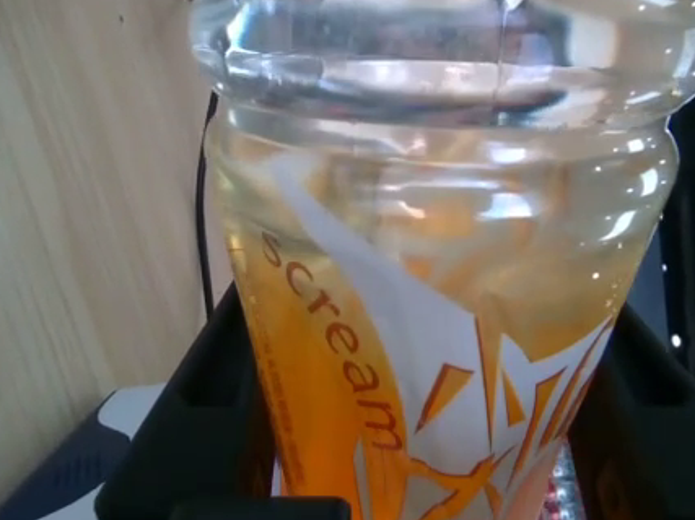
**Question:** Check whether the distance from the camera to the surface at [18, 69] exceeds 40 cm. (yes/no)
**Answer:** no

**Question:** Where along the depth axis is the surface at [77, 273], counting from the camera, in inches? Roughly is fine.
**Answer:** 9 in from the camera.

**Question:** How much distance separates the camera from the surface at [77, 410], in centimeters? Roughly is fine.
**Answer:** 20 cm, roughly.

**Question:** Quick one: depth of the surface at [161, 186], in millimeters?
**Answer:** Roughly 303 mm.

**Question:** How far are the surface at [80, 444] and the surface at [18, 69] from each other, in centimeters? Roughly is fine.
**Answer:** They're about 14 cm apart.

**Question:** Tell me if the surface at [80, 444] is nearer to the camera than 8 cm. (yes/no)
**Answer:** no

